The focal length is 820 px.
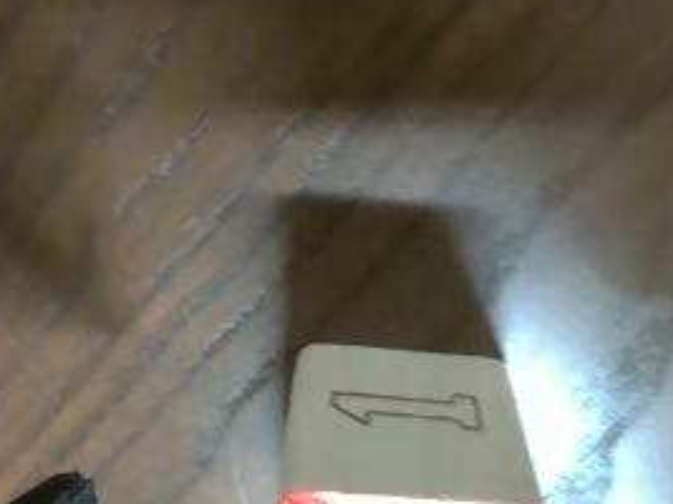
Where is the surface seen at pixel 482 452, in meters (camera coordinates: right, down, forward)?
(0.017, 0.024, 0.096)

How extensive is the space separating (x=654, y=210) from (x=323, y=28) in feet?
0.162

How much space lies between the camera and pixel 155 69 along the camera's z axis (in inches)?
4.00

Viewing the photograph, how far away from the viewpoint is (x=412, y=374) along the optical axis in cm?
10.9

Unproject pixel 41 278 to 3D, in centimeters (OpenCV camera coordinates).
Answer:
(-3.9, 0.3, 11.4)

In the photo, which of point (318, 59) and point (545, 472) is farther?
point (545, 472)

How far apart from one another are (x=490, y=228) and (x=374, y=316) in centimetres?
2.0

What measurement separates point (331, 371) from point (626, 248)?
0.043m

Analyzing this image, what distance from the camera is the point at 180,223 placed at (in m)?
0.110

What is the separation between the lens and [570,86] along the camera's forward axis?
0.328ft

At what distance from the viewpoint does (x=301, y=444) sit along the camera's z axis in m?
0.096

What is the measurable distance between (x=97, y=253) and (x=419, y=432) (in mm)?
49

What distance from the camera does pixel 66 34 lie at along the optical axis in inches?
3.94

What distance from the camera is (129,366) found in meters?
0.119

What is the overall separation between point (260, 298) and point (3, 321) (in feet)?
0.117

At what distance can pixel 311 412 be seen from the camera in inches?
3.97

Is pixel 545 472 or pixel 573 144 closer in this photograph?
pixel 573 144

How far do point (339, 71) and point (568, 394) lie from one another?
0.058m

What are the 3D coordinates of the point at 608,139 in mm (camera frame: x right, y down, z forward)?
(35, -14, 102)

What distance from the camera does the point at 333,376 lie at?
10.7 centimetres

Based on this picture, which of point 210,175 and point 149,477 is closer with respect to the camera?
point 210,175
